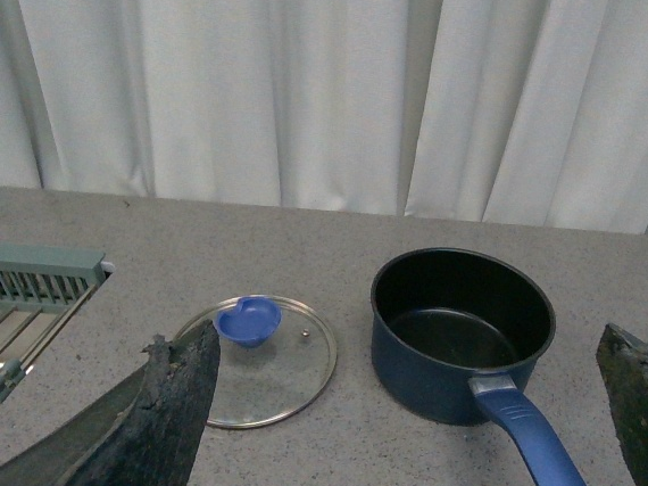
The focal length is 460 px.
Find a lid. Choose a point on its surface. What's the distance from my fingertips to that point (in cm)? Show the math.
Where the fingertips would meet: pixel (403, 349), depth ≈ 10.2 cm
Lid: pixel (271, 377), depth ≈ 43.9 cm
Forward = object depth - fingertip depth = 43.9 - 10.2 = 33.7 cm
Right of the fingertips ≈ -9.8 cm
Down from the fingertips ≈ 9.8 cm
Straight-line distance = √(forward² + right² + down²) = √(33.7² + (-9.8)² + 9.8²) = 36.4 cm
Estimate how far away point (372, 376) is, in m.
0.450
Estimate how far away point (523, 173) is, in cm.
66.5
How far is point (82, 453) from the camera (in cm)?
6.2
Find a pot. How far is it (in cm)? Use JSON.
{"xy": [463, 323], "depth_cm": 51.3}
